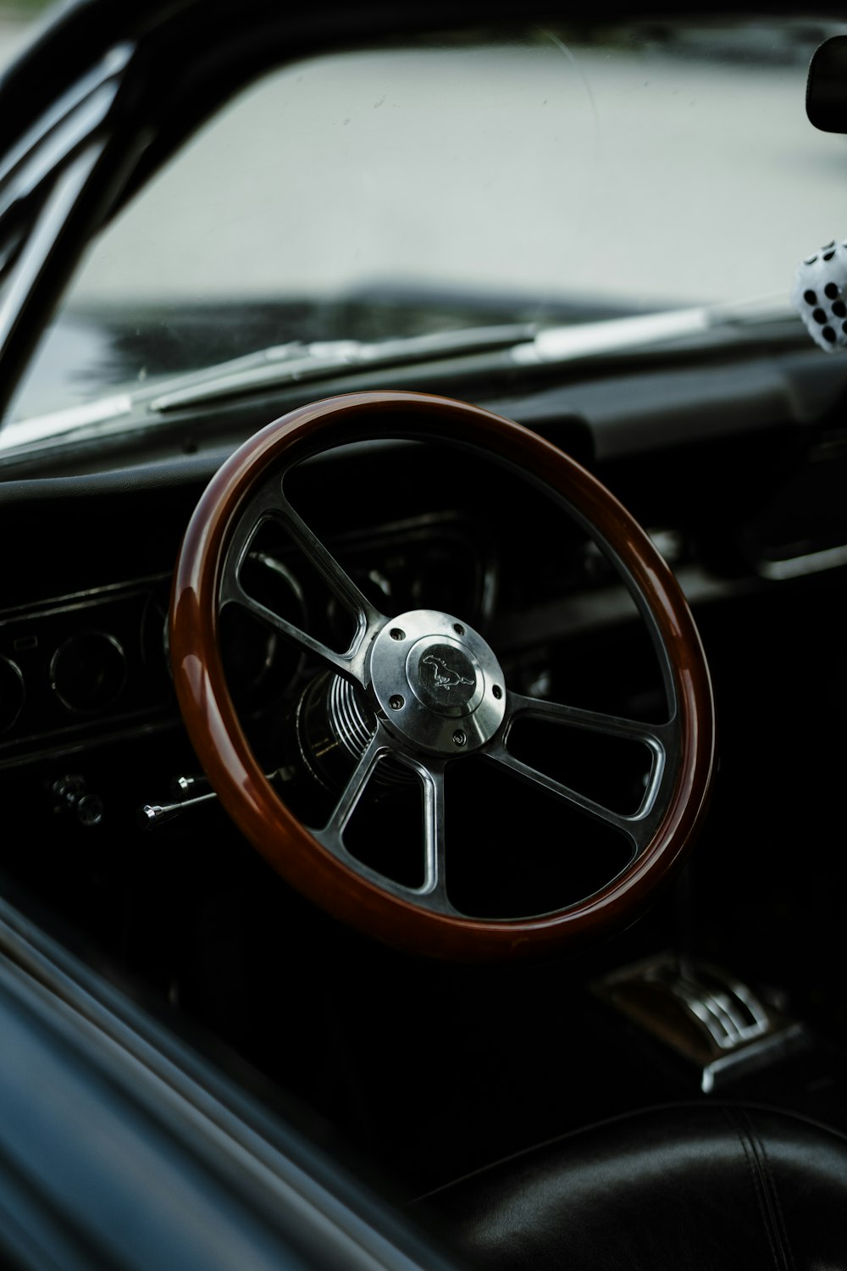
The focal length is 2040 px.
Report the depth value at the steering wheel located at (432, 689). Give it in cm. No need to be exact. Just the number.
120
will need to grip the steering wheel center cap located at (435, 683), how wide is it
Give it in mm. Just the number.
92
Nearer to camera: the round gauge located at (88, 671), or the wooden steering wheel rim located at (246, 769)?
wooden steering wheel rim
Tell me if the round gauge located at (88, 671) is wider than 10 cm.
No
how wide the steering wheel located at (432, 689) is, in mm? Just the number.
358
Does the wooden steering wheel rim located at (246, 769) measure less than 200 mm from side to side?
No
